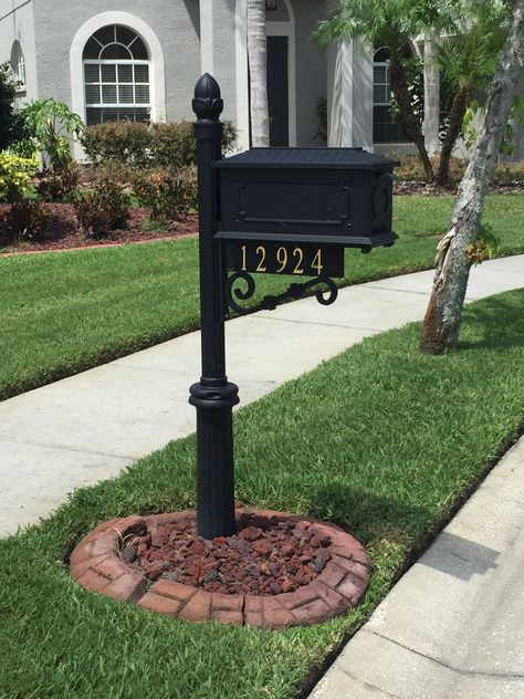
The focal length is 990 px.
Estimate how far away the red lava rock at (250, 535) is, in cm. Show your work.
Edges: (239, 537), (260, 528)
Real span ~ 9.2 cm
Span in the image = sqrt((260 - 239)**2 + (537 - 528)**2) = 23 px
Depth = focal length * real span / span in the image = 990 * 9.2 / 23 = 396.0 cm
